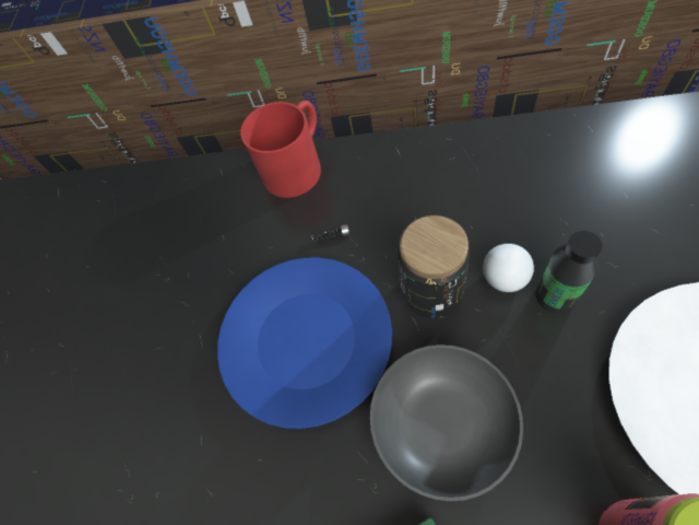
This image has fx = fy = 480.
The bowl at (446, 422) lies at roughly 520 mm from the camera.
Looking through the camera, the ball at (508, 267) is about 540 mm away.
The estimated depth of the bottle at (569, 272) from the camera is 484 mm.
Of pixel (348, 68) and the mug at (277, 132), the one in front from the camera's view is the mug at (277, 132).
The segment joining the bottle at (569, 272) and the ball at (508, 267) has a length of 71 mm.
